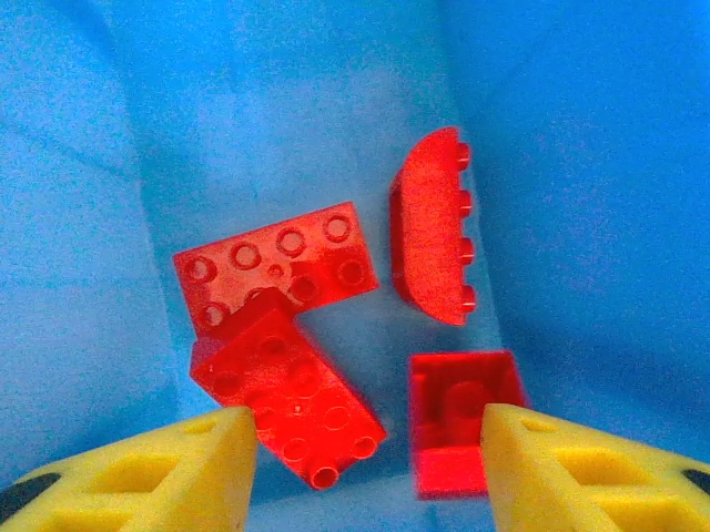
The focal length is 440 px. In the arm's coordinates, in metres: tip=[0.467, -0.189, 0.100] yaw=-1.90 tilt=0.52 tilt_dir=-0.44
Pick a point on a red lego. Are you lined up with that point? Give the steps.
Red lego: pixel (429, 204)
Where the gripper would land: (356, 379)
Error right in the picture ~ 0.024 m
Error up in the picture ~ 0.058 m
Picture right, in the arm's axes = (cos(yaw), sin(yaw)) = (cos(-1.90), sin(-1.90)) = (-0.323, -0.946)
Picture up, in the arm's axes = (-sin(yaw), cos(yaw)) = (0.946, -0.323)
Move = error right * picture right + error up * picture up = 0.024 * (-0.323, -0.946) + 0.058 * (0.946, -0.323) = (0.047, -0.041) m
New position = tip + move = (0.467, -0.189) + (0.047, -0.041) = (0.514, -0.230) m
Distance to move = sqrt(0.047**2 + (-0.041)**2) = 0.062 m
Lined up (within 0.02 m)? 0.062 >= 0.02, so no
